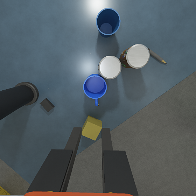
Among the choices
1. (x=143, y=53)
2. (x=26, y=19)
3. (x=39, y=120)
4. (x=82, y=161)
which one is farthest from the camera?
(x=82, y=161)

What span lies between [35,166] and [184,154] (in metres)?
1.671

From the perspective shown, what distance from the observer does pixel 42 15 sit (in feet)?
1.440

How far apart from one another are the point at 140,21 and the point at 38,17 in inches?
13.87

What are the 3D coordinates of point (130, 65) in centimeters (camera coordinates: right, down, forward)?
(9.2, -9.2, 36.6)

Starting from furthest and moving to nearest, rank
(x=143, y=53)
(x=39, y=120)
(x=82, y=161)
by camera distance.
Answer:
1. (x=82, y=161)
2. (x=39, y=120)
3. (x=143, y=53)

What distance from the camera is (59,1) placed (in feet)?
1.407

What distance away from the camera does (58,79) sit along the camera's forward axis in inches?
19.35

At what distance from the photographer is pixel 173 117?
1.422 meters

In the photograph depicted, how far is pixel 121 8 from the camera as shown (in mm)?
436

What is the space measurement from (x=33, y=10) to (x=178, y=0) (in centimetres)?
49.2

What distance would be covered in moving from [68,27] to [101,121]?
37.0 cm

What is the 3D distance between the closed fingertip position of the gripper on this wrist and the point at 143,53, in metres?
0.281

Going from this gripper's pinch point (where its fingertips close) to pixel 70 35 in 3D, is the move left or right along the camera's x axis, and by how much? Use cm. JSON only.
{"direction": "left", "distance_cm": 8.9}

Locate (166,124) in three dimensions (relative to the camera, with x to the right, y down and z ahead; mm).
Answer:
(764, 293, 1441)

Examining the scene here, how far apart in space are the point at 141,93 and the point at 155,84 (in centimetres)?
6.4

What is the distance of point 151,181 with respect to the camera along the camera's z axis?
5.352 feet

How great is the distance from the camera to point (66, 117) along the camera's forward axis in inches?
20.82

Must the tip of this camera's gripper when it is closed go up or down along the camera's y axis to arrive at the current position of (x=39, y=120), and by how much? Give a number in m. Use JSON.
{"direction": "down", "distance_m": 0.051}

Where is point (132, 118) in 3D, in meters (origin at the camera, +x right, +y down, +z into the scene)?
(0.381, 0.222, 1.419)

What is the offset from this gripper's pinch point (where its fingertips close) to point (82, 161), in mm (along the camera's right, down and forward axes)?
(-179, 717, 1374)

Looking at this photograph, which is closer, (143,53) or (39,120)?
(143,53)

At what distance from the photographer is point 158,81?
19.58 inches

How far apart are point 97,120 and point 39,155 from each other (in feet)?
1.010

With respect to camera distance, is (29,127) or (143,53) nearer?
(143,53)

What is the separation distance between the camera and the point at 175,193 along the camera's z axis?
5.518 ft

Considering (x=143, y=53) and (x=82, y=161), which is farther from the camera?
(x=82, y=161)
